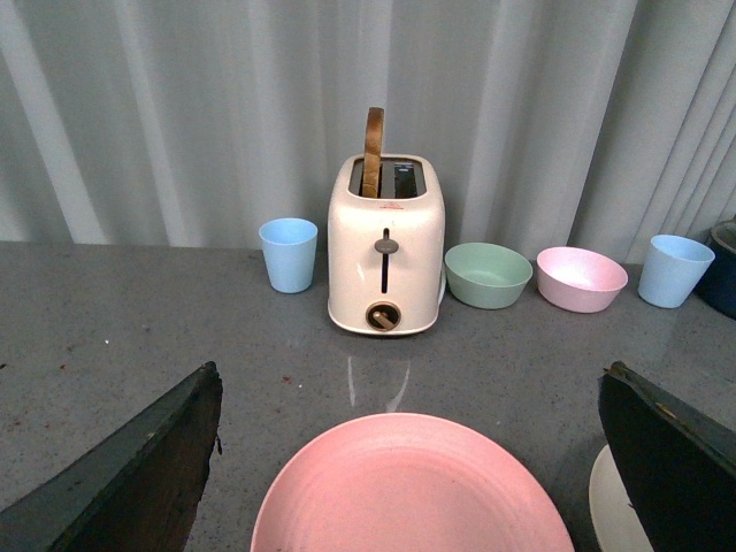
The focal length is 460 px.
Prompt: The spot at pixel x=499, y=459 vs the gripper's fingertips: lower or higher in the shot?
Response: lower

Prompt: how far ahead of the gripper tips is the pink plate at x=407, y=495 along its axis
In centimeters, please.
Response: about 16.8 cm

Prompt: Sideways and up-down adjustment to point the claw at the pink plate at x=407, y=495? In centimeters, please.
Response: right: 2.5 cm, down: 28.0 cm

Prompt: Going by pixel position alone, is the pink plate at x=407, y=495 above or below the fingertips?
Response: below

